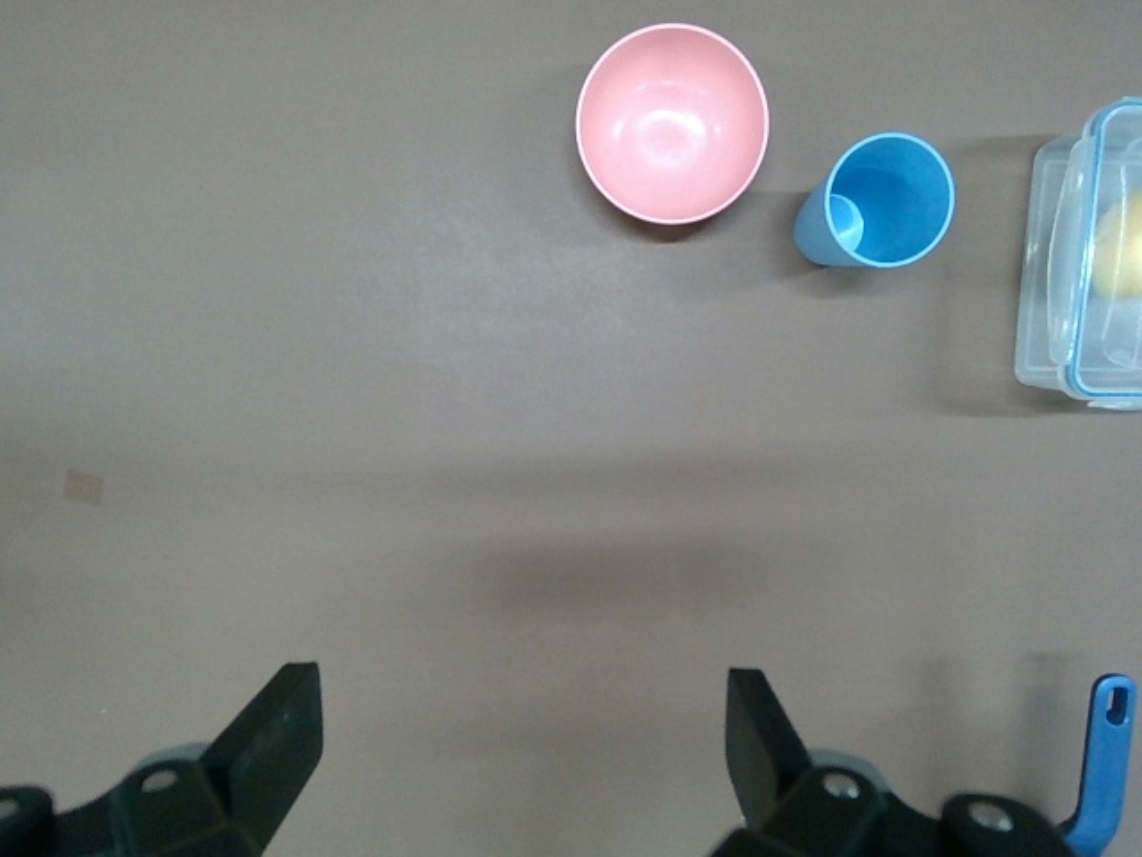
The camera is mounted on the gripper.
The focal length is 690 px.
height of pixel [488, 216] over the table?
0.0 cm
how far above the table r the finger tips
39.6 cm
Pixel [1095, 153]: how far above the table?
7.8 cm
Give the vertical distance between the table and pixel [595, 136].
2.4 cm
